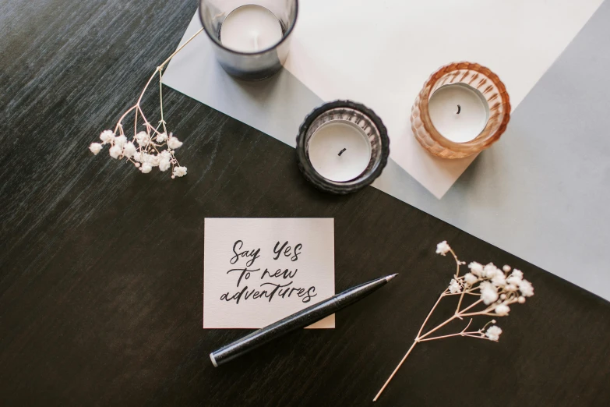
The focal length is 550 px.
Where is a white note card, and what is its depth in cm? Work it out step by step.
Pixel: (266, 270)
Endpoints: (203, 286), (333, 253)
Apparent size = √((333 − 203)² + (286 − 253)²) = 134 px
Physical size ≈ 9.1 cm
Distance = focal length × physical size / apparent size = 550 × 9.1 / 134 = 37.4 cm
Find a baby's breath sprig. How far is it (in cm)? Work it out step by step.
Pixel: (485, 305)
Endpoints: (373, 398), (516, 269)
Apparent size = √((516 − 373)² + (398 − 269)²) = 193 px
Physical size ≈ 12.7 cm
Distance = focal length × physical size / apparent size = 550 × 12.7 / 193 = 36.2 cm
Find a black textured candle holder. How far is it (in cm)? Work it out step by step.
Pixel: (357, 120)
Endpoints: (301, 169), (382, 122)
Apparent size = √((382 − 301)² + (169 − 122)²) = 94 px
Physical size ≈ 5.9 cm
Distance = focal length × physical size / apparent size = 550 × 5.9 / 94 = 34.5 cm
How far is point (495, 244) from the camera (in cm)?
37.5
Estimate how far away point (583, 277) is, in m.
0.375
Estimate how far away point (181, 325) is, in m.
0.368
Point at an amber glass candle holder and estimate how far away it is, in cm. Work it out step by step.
Pixel: (478, 84)
Endpoints: (420, 143), (499, 79)
Apparent size = √((499 − 420)² + (143 − 79)²) = 102 px
Physical size ≈ 6.6 cm
Distance = focal length × physical size / apparent size = 550 × 6.6 / 102 = 35.6 cm
